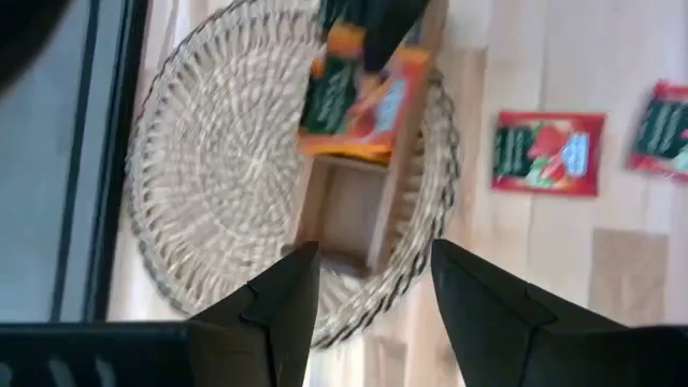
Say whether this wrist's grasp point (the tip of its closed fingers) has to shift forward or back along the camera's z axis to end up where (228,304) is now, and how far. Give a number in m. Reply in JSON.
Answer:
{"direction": "back", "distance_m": 0.043}

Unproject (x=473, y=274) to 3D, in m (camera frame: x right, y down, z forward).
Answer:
(0.029, 0.018, 0.079)

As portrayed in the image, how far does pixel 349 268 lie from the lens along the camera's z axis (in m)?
0.26

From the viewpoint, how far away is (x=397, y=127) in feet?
0.86

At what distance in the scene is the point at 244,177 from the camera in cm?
35.9

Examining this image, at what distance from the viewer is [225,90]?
14.80 inches

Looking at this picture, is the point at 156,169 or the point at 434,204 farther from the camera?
the point at 156,169

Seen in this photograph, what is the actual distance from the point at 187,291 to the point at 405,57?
0.32m

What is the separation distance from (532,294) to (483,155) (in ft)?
0.79

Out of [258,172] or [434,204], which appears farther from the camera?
[258,172]

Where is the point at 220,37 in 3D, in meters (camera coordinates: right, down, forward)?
(-0.139, -0.177, 0.384)

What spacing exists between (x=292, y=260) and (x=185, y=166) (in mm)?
342

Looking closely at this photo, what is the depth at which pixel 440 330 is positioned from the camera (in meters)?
0.29

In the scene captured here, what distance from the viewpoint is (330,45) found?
0.850 feet

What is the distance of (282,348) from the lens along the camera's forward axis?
0.220ft

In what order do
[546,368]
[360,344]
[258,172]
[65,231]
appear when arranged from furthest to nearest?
[65,231] → [258,172] → [360,344] → [546,368]

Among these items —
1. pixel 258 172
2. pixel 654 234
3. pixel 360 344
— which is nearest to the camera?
pixel 654 234

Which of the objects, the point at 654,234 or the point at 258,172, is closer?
the point at 654,234

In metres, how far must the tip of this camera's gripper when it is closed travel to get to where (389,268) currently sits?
0.20

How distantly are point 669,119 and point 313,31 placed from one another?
0.30m

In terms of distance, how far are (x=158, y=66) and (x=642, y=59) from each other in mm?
478

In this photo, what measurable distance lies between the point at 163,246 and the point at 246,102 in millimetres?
186

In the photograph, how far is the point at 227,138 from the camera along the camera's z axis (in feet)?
1.21

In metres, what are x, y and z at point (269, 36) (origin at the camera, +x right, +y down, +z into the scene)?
(-0.081, -0.170, 0.367)

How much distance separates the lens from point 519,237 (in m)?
0.28

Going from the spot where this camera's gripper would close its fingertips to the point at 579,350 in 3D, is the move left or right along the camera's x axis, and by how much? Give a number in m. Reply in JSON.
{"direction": "right", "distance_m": 0.023}

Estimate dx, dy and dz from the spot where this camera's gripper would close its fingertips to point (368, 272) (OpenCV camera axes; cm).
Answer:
(0.6, 3.7, 14.9)
